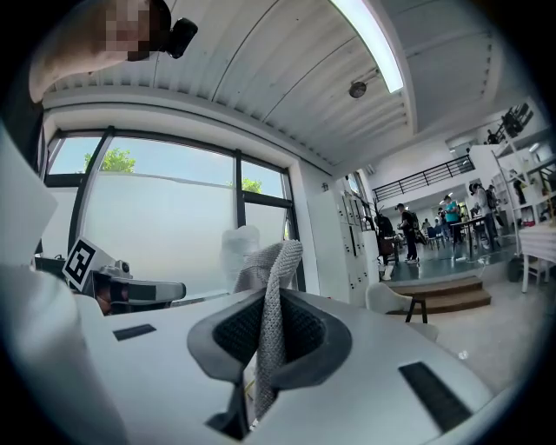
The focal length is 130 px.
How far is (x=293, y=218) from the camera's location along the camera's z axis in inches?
80.55

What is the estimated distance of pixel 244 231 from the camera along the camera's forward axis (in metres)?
0.816

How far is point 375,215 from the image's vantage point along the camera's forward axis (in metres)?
2.469

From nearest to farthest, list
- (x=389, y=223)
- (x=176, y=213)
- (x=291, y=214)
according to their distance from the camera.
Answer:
1. (x=176, y=213)
2. (x=291, y=214)
3. (x=389, y=223)

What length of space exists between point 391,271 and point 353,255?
56.21 inches

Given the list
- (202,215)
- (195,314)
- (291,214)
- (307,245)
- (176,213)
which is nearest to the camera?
(195,314)

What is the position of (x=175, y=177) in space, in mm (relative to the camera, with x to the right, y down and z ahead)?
(-1063, -515, 1175)

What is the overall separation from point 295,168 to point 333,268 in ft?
5.439

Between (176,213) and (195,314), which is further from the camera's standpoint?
(176,213)

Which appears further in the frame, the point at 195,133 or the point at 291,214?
the point at 291,214

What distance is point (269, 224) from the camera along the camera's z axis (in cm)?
187.7

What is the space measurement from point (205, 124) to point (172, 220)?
1.113m

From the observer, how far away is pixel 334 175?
276.4 centimetres

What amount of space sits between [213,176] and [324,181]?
206.0cm

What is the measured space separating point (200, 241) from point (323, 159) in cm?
269.7

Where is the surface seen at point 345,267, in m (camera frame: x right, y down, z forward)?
(0.822, 0.486, 1.385)

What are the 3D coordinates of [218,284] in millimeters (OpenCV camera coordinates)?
(-588, 619, 1248)

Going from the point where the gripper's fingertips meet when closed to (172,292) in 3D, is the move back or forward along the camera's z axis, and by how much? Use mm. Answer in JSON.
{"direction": "forward", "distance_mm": 32}

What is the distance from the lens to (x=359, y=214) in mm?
2040

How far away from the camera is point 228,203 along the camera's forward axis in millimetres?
1507

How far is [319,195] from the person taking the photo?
1718 millimetres

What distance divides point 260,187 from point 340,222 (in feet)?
3.979

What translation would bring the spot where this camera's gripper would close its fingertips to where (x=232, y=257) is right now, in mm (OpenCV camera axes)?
(-253, 145, 670)

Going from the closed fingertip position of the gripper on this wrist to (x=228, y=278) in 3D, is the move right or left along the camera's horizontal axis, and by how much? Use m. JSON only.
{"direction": "left", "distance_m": 0.279}

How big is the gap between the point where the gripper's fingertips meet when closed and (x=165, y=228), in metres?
1.390

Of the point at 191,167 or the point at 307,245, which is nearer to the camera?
the point at 191,167

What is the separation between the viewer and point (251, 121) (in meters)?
1.447
